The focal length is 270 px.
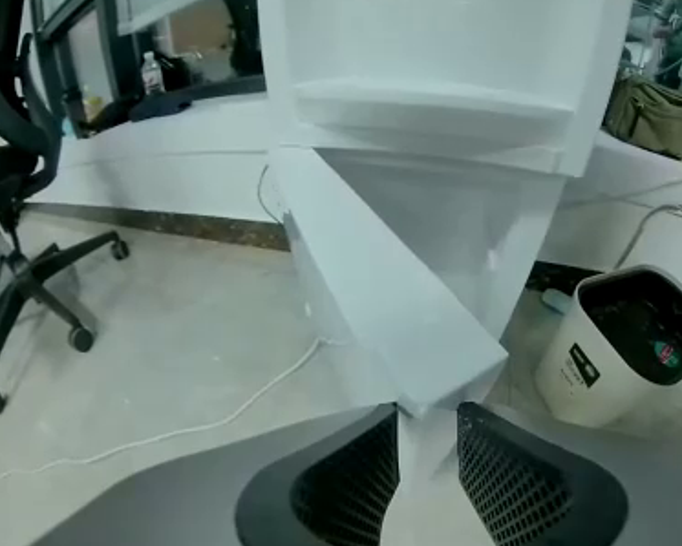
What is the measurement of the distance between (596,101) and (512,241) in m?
0.191

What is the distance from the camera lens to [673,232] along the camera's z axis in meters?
0.317

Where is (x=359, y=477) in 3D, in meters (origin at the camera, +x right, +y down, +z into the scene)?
(0.002, 0.067, 0.081)

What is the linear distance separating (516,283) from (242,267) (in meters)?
0.691

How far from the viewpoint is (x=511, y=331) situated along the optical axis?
0.505 m

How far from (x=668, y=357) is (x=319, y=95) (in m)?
0.601

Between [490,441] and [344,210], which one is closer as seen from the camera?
[490,441]

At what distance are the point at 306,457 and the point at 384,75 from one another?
10.69 inches

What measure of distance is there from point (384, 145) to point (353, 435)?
0.730 feet

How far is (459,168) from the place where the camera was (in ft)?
0.816

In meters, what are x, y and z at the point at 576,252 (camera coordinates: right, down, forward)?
(0.520, -0.045, 0.467)

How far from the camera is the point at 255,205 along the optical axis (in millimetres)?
749

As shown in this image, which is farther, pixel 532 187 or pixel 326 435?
pixel 532 187

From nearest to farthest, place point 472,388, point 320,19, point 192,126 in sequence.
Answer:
point 472,388, point 320,19, point 192,126

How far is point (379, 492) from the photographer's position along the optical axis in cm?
9.0

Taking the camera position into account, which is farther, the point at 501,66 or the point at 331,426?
the point at 501,66

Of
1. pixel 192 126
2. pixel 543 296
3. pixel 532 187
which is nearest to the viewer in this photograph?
pixel 532 187

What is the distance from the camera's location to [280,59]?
215 millimetres

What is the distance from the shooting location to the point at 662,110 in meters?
0.261

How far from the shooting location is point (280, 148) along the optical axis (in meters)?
0.275

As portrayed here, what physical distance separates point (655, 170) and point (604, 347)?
1.379 feet

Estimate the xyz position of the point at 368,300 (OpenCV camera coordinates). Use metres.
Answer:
(0.012, 0.012, 0.123)

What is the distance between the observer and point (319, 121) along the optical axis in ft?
0.771
